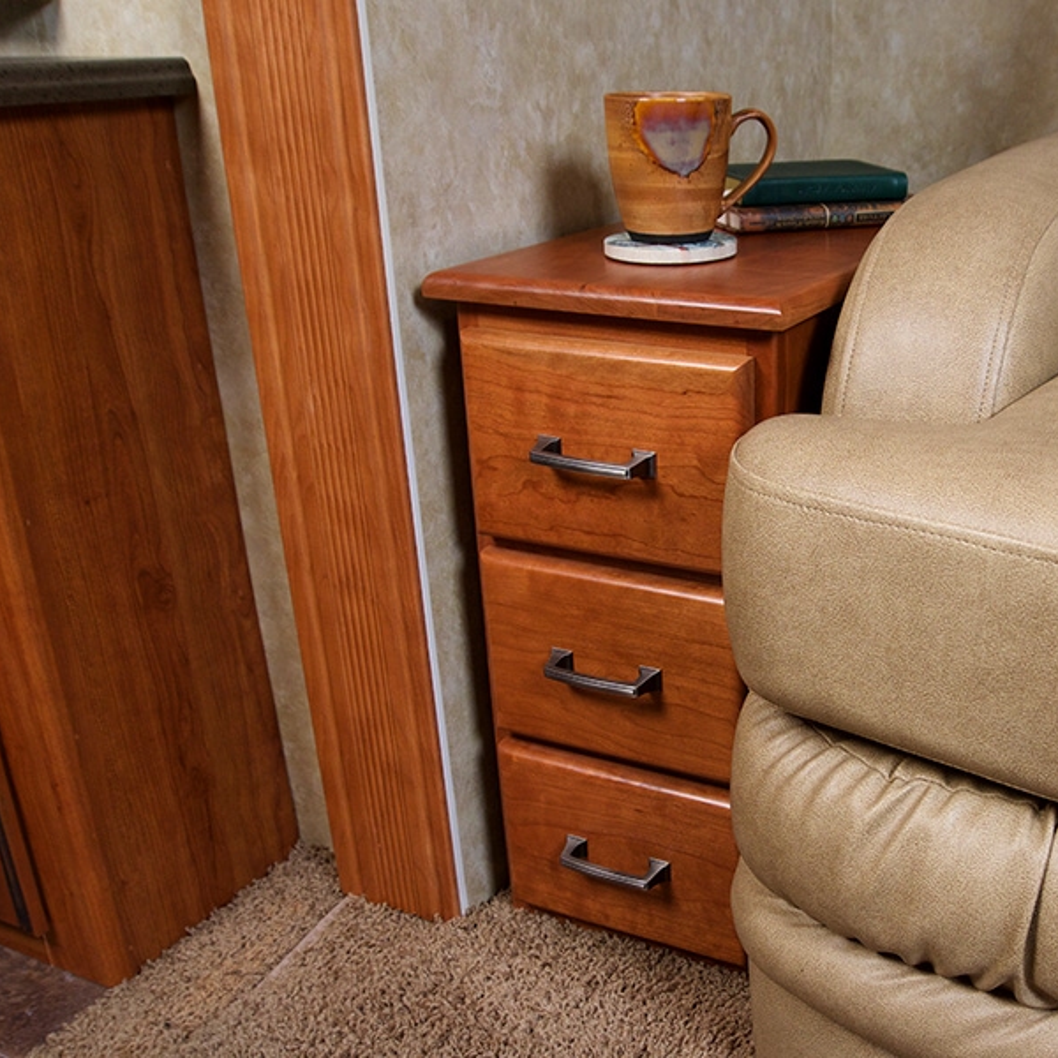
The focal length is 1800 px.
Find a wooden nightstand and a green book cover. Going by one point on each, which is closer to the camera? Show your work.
Wooden nightstand: at (623, 552), depth ≈ 131.7 cm
Green book cover: at (820, 182), depth ≈ 150.4 cm
Compare the depths: 131.7 < 150.4
Answer: wooden nightstand
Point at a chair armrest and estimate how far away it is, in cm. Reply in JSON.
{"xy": [997, 279], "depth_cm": 119.4}
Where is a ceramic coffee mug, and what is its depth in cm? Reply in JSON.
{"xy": [676, 161], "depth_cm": 130.5}
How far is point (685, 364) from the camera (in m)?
1.24
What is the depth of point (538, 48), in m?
1.41
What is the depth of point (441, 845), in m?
1.46
